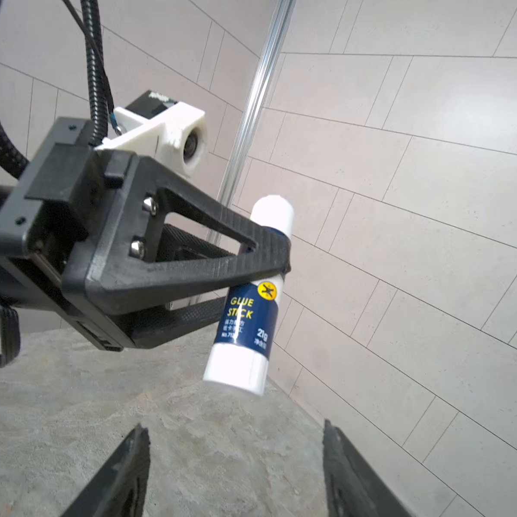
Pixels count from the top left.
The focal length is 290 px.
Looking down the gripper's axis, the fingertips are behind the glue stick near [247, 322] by 1.5 inches.
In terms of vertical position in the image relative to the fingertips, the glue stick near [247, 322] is further up.
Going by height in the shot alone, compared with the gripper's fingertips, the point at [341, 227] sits higher.
